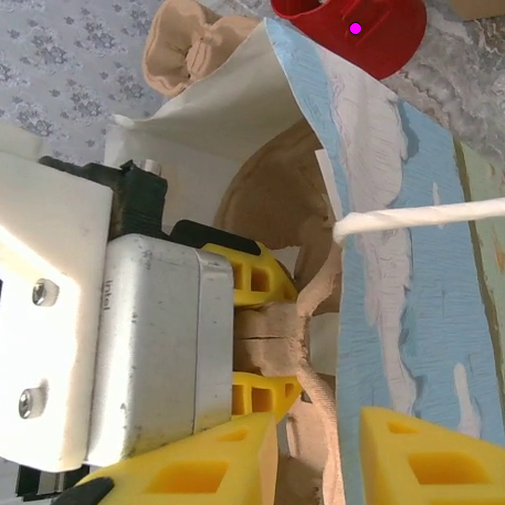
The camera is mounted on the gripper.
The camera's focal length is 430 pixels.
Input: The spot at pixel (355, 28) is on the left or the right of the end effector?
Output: right
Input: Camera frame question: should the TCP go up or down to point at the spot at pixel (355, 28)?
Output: up
